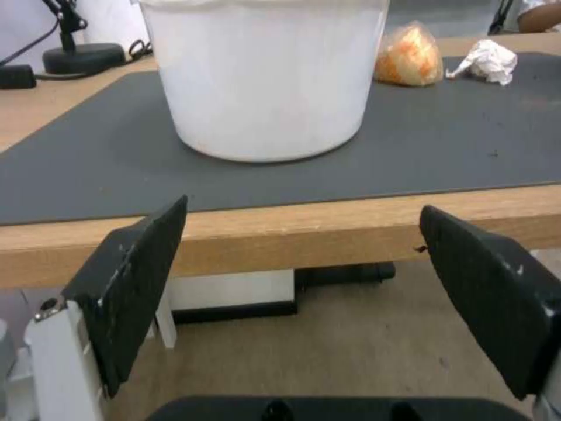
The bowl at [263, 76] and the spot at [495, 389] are 111.4 cm apart.
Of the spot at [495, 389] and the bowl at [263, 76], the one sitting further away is the spot at [495, 389].
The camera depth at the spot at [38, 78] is 50.3 cm.
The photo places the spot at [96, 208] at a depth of 19.9 cm.
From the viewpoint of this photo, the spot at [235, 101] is 21.0 cm away.
